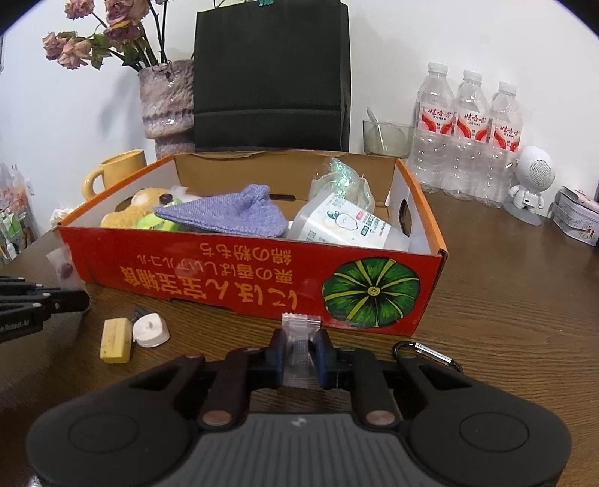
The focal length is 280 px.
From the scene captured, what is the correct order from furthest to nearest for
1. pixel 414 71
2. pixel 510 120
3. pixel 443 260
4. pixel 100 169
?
pixel 100 169 → pixel 414 71 → pixel 510 120 → pixel 443 260

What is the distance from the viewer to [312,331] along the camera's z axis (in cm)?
13.4

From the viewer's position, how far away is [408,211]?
24.4cm

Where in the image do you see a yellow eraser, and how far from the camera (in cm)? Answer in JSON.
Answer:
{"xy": [116, 339], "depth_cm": 16.1}

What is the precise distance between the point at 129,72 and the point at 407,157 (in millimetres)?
706

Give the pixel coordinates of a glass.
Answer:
(387, 138)

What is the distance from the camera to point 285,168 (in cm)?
35.5

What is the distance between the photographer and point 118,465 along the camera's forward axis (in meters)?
0.034

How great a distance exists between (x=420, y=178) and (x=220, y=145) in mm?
345

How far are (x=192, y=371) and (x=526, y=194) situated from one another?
537 millimetres

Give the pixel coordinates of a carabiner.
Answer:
(428, 353)

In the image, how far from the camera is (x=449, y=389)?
6.9 cm

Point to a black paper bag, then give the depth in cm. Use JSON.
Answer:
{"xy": [271, 75], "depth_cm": 34.0}

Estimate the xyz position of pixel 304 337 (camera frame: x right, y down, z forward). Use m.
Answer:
(0.002, 0.033, 0.133)

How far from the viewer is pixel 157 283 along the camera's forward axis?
0.659 ft

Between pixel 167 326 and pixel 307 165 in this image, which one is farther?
pixel 307 165

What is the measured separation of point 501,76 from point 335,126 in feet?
1.101

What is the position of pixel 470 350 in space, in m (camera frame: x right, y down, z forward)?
(0.125, 0.060, 0.172)

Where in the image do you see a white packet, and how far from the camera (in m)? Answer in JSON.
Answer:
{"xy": [344, 224], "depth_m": 0.195}

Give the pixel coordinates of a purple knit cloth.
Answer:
[224,215]

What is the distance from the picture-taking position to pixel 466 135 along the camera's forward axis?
348 millimetres

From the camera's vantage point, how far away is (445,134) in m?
0.361

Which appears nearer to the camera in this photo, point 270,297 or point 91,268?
point 270,297
